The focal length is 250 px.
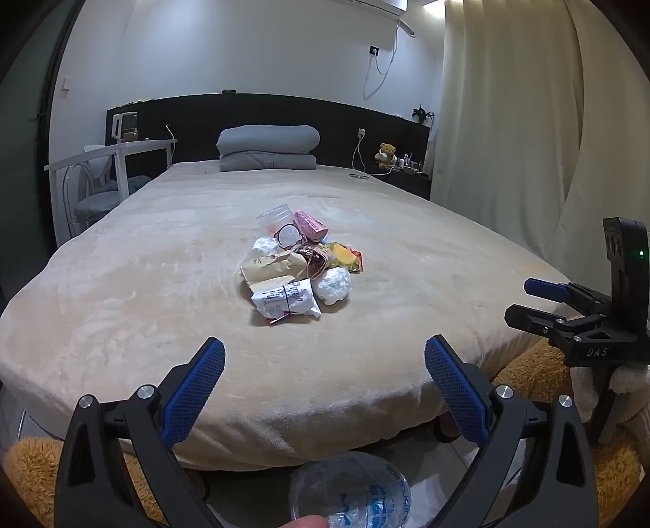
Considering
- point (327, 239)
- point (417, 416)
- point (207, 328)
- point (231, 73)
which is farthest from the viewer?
point (231, 73)

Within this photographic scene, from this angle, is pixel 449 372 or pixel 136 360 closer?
pixel 449 372

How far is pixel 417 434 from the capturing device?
60.2cm

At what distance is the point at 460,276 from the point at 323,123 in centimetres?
192.7

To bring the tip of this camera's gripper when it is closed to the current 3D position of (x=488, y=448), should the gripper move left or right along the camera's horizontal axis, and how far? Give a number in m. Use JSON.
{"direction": "right", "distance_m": 0.048}

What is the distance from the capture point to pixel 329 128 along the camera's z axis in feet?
6.31

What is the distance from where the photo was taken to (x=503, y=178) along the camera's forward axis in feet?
4.17

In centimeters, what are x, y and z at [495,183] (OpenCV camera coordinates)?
(115.2, -59.5, 135.1)

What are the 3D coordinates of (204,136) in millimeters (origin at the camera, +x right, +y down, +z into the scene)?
(-974, -1075, 1625)

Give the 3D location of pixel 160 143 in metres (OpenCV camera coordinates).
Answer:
(-1.106, -0.846, 1.246)

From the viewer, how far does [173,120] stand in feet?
4.81

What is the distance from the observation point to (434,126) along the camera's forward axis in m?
2.13

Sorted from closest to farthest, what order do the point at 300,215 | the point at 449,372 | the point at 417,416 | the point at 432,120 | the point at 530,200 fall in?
the point at 449,372 < the point at 417,416 < the point at 300,215 < the point at 530,200 < the point at 432,120

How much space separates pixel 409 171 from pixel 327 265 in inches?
82.62

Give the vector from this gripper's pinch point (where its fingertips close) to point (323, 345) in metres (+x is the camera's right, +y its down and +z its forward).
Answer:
(-0.003, 0.052, 0.154)

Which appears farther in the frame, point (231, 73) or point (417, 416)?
point (231, 73)

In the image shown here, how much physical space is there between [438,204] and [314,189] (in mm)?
1610

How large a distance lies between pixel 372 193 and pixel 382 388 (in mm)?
1033

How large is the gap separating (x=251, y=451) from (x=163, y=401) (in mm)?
208

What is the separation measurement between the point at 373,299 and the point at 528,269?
1.920ft

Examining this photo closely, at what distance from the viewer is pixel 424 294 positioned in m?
0.40

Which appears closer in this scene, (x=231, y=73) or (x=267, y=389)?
(x=267, y=389)

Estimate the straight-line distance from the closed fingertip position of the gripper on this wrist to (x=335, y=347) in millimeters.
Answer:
164

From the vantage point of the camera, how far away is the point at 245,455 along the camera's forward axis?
0.21m

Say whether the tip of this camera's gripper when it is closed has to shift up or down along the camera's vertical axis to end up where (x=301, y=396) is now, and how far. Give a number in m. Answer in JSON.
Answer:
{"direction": "down", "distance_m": 0.091}

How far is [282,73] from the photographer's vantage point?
5.258 feet

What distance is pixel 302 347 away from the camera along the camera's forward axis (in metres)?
0.28
